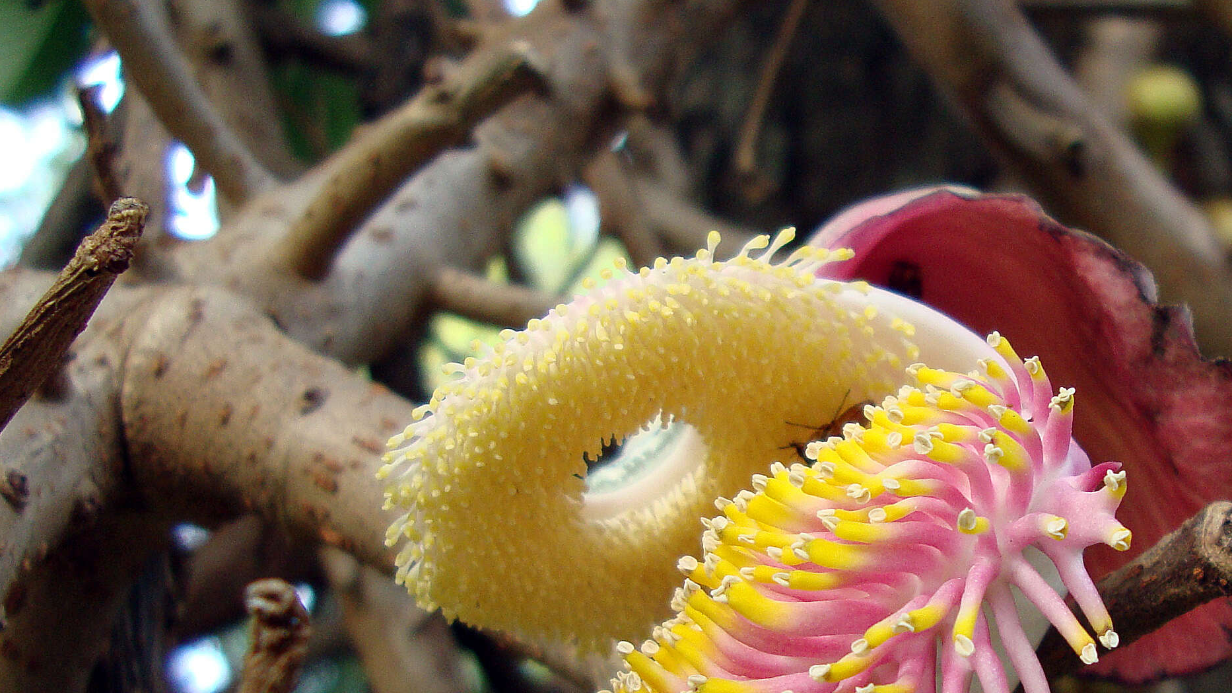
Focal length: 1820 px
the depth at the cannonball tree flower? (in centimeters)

11.7

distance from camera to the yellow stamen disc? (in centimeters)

12.8

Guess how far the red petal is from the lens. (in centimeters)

14.4

